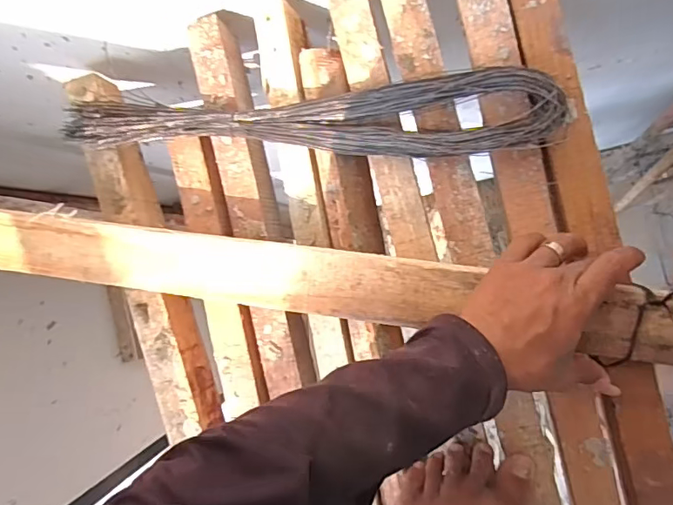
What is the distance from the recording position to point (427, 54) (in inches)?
17.87

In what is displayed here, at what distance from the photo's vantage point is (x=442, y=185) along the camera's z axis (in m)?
0.453

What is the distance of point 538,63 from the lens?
0.438m

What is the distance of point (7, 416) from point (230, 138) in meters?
0.789

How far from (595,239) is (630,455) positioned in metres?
0.188

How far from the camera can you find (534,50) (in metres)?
0.439

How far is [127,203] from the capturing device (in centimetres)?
52.7

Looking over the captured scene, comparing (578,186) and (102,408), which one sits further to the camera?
(102,408)

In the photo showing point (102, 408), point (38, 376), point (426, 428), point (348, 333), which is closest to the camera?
point (426, 428)

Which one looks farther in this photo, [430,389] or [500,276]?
[500,276]

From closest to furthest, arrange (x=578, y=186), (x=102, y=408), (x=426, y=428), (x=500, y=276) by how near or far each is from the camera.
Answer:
1. (x=426, y=428)
2. (x=500, y=276)
3. (x=578, y=186)
4. (x=102, y=408)

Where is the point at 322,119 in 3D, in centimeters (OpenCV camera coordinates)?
(-1.2, -12.4, 46.8)

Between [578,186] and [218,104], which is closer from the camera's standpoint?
[578,186]

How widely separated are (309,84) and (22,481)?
93.1 centimetres

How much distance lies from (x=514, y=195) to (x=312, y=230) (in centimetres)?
19.0

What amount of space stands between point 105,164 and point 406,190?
12.37 inches

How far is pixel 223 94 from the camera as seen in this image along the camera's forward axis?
0.502 metres

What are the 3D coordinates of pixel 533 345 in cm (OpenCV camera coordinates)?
(14.0, 6.5, 35.2)

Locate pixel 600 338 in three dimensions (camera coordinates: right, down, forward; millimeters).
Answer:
(214, 69, 400)

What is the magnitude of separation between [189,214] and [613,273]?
0.385 m

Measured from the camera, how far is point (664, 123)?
1.496 meters

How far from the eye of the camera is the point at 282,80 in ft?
1.637

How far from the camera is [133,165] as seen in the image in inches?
21.63
